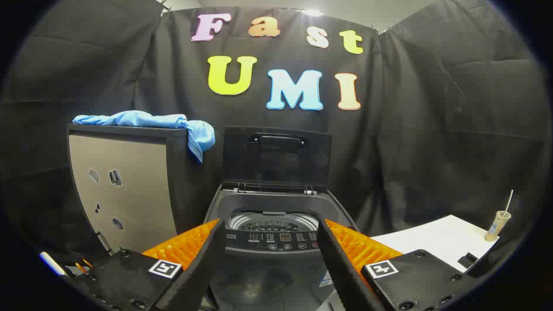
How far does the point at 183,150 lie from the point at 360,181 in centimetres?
118.4

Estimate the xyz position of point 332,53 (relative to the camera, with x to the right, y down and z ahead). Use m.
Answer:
(0.394, -0.816, 1.114)

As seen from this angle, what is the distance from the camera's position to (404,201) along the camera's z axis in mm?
855

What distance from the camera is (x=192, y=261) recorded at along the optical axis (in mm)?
81

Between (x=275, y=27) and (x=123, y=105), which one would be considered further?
(x=275, y=27)

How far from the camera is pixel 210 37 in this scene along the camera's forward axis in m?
1.010

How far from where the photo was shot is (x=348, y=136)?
1.186 metres

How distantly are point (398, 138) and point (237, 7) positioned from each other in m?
1.557

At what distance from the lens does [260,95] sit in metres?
1.121

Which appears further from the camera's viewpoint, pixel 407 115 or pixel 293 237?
pixel 407 115

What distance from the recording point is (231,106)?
1.109 m

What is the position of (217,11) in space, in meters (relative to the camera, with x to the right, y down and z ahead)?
(-0.447, -1.232, 0.973)

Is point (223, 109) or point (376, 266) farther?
point (223, 109)

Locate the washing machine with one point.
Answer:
(271,255)

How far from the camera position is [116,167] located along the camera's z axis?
1.030 ft

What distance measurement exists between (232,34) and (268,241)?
1375mm

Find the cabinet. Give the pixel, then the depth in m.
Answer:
(123, 186), 0.321 m

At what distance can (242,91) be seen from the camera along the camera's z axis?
1110mm

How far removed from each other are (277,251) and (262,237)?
49mm
